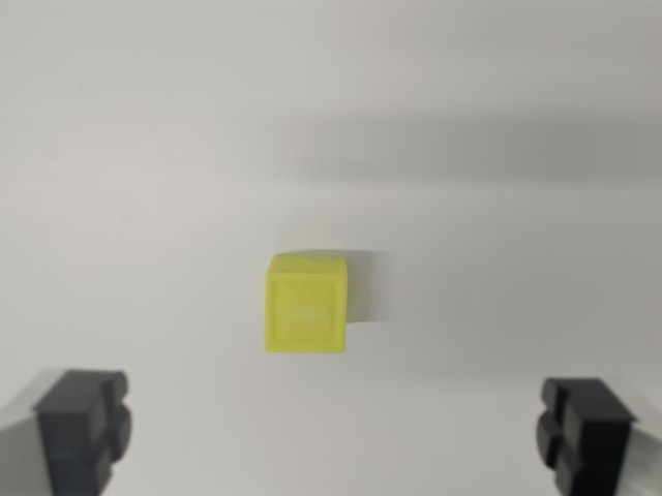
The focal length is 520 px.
Q1. Taking 170 millimeters as the threshold, is the point at (383,324) beyond it from the camera?
A: Yes
B: No
A1. A

Q2. Farther one, the point at (606,64) or the point at (307,473)?
A: the point at (606,64)
B: the point at (307,473)
A2. B

Q3. dist the point at (606,64) to the point at (26,159)?
A: 406 millimeters
B: 676 millimeters
A3. A

Q4. What is the Euclidean distance between the point at (566,74) and the point at (185,265)?
A: 299 millimeters
B: 211 millimeters
C: 105 millimeters
D: 149 millimeters
A4. A

Q5. In the actual world, the point at (383,324) is how far from the point at (220,206)?
A: 284 millimeters
B: 150 millimeters
A5. B

Q6. Tell me if the point at (220,206) is beyond 870 millimeters from the camera.
A: Yes
B: No
A6. B

Q7. Along the viewing direction, how far away is the point at (566,74)?
A: 356 millimeters
B: 236 millimeters
C: 537 millimeters
D: 157 millimeters
A7. A

Q8. What's the z-distance of the point at (26,159) from the camera?
A: 373 millimeters
B: 607 millimeters
A8. A

